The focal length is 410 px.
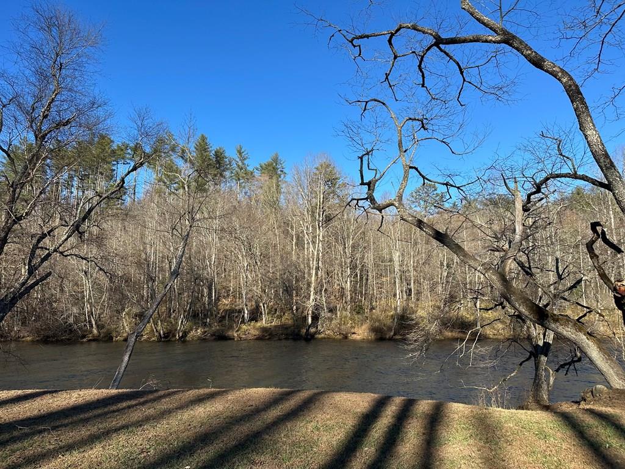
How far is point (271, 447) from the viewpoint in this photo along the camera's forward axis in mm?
4691

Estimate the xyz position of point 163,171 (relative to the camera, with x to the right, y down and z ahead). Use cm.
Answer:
(-480, -204, 1311)

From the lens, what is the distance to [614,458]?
4.27 metres

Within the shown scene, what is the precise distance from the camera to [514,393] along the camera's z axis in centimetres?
1254

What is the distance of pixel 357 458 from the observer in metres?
4.40

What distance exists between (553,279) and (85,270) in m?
25.7

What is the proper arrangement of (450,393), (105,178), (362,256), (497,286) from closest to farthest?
(497,286) → (450,393) → (105,178) → (362,256)

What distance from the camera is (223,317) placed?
107 ft

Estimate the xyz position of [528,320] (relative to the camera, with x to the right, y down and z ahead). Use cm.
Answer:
(456, 182, 857)

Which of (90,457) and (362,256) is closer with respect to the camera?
(90,457)

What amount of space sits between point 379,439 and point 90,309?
28537mm

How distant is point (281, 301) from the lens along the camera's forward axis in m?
32.3

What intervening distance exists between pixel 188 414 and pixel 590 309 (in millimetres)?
7159

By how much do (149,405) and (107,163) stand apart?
1375 cm

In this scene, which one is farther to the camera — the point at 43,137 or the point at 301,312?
the point at 301,312

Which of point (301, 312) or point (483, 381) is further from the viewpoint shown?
point (301, 312)

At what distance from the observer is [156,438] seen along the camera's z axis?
5.00m

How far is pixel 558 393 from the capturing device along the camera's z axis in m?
12.8

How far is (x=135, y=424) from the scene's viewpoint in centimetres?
555

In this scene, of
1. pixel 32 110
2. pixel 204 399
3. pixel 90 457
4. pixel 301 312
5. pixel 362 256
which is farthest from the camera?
pixel 362 256

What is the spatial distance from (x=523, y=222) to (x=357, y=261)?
83.0 ft

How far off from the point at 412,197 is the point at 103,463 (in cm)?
706

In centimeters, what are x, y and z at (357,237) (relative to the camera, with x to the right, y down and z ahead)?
(385, 24, 3478)
